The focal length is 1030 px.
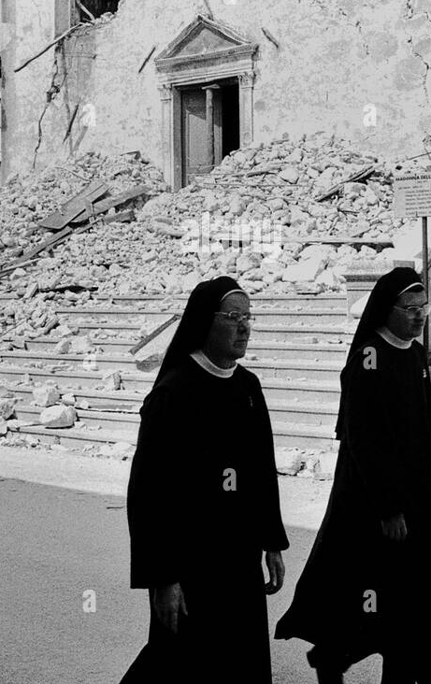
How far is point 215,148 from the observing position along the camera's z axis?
21.9 metres

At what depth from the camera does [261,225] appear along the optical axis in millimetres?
16813

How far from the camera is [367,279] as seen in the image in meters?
10.9

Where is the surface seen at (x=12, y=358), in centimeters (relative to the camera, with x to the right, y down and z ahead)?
(-267, 21, 1361)

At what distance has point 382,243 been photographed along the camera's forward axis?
47.0ft

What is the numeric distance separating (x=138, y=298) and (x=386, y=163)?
6130 millimetres

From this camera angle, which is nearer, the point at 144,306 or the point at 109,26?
the point at 144,306

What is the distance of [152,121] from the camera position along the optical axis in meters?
22.4

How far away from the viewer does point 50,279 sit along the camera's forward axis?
16.5 m

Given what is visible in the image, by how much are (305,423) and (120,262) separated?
7521mm

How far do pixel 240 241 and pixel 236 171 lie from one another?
373 centimetres

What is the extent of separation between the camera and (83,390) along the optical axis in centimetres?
1198

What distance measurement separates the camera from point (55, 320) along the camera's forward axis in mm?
14316

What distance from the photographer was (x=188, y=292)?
14.2m

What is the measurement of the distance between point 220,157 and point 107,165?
253cm

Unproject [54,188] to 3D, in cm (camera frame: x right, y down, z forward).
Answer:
(-348, -333, 2218)

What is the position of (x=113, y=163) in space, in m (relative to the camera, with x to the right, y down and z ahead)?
(-2.24, -3.91, 22.42)

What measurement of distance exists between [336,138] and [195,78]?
3.87m

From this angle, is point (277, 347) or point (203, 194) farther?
point (203, 194)

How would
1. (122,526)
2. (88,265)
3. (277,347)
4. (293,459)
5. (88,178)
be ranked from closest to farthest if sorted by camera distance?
(122,526)
(293,459)
(277,347)
(88,265)
(88,178)

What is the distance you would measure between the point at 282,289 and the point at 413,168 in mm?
5651

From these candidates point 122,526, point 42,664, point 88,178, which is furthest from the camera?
point 88,178

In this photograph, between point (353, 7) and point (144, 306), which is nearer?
point (144, 306)
